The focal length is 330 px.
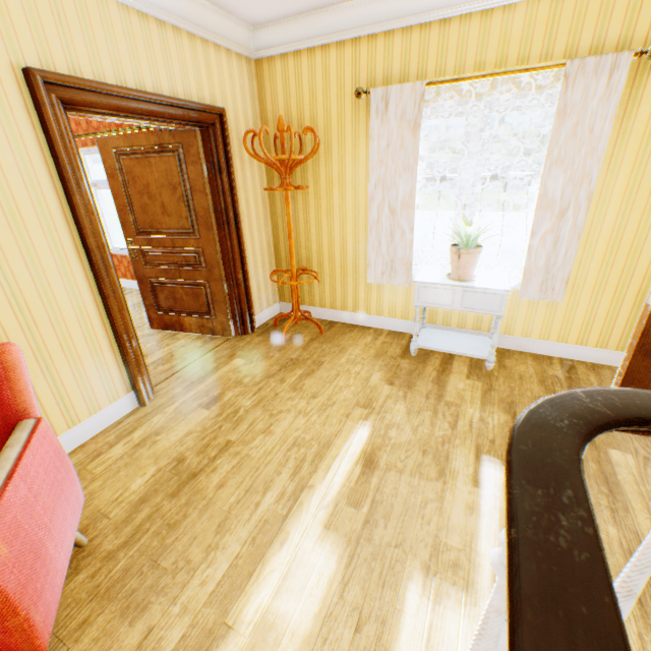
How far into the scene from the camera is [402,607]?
1498 millimetres

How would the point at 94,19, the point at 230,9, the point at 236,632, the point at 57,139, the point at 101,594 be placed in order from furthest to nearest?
1. the point at 230,9
2. the point at 94,19
3. the point at 57,139
4. the point at 101,594
5. the point at 236,632

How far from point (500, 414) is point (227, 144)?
11.7 ft

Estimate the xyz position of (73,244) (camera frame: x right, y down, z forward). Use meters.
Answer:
(-1.76, -0.56, 2.27)

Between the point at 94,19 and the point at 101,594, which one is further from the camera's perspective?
the point at 94,19

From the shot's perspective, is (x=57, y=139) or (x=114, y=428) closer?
(x=57, y=139)

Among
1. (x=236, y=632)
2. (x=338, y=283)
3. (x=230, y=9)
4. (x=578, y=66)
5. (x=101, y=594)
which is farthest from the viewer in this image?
(x=338, y=283)

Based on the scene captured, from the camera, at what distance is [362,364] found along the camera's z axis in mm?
3400

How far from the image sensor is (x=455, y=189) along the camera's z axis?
66.4 metres

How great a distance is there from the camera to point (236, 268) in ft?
12.4

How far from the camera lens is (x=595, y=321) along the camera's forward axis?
313 centimetres

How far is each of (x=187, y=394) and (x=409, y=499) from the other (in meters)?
2.13

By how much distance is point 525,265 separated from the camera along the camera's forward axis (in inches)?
122

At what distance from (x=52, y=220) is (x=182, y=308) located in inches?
79.9

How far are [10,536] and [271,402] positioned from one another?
6.18 feet

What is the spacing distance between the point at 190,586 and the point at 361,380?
1982 mm

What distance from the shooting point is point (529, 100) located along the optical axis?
2764 millimetres

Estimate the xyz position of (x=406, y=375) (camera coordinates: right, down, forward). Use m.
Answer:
(0.79, 0.49, 3.19)

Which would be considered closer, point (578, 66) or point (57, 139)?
point (57, 139)

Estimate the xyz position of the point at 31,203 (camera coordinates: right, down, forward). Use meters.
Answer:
(-1.83, -0.76, 2.03)

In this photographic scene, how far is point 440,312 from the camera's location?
3.75m

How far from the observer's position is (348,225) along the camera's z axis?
3.82 meters

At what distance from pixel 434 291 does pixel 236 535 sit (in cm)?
247
